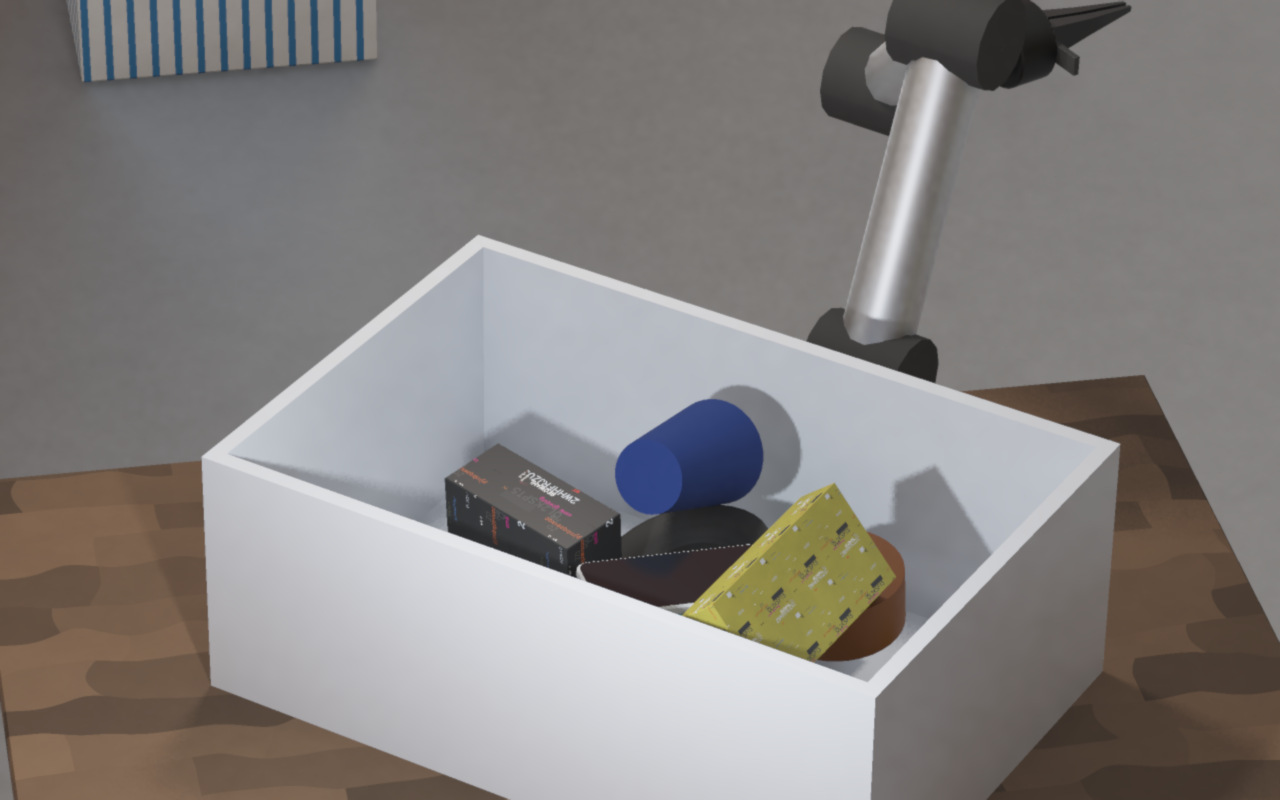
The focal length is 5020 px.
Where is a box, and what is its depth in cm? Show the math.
Pixel: (799, 579)
Edge pixels: (753, 544), (841, 632)
Size in the image = sqrt((841 - 753)^2 + (632 - 544)^2) = 124 px
True size ≈ 9.6 cm
Distance = focal length * true size / size in the image = 5020 * 9.6 / 124 = 388.6 cm
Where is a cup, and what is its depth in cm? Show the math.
Pixel: (692, 460)
Edge pixels: (663, 422), (716, 504)
Size in the image = sqrt((716 - 663)^2 + (504 - 422)^2) = 98 px
True size ≈ 8.1 cm
Distance = focal length * true size / size in the image = 5020 * 8.1 / 98 = 414.9 cm
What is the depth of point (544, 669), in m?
3.826
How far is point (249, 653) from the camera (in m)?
3.993
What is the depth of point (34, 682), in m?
4.036
